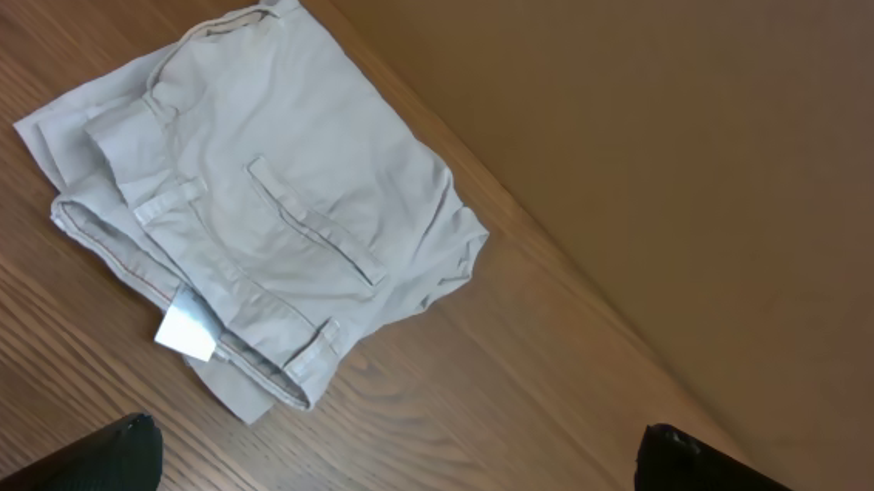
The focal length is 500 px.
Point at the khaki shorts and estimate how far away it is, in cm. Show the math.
Location: (261, 218)
Endpoints: (134, 60), (371, 332)
Span in pixels = √((371 - 134)² + (332 - 60)²) = 361 px
True span ≈ 27.7 cm
Distance = focal length × true span / span in pixels = 500 × 27.7 / 361 = 38.4 cm
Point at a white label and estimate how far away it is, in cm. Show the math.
Location: (187, 329)
Endpoints: (165, 313), (215, 338)
Span in pixels = √((215 - 165)² + (338 - 313)²) = 56 px
True span ≈ 3.5 cm
Distance = focal length × true span / span in pixels = 500 × 3.5 / 56 = 31.2 cm
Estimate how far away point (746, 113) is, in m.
0.367
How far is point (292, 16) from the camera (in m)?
0.417
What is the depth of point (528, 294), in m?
0.530
